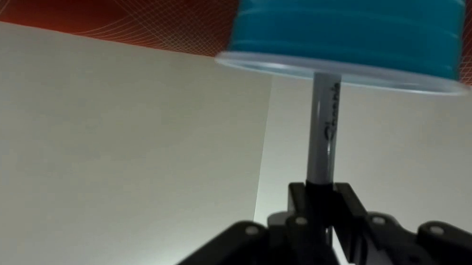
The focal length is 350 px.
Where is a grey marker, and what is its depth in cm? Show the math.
Location: (323, 130)
Edge pixels: (310, 128), (336, 129)
Span in pixels = √((336 - 310)² + (129 - 128)²) = 26 px
True span ≈ 1.1 cm
Depth = focal length · true span / span in pixels = 350 · 1.1 / 26 = 14.8 cm
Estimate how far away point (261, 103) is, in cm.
156.9
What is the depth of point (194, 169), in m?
1.46
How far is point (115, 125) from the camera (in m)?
1.21
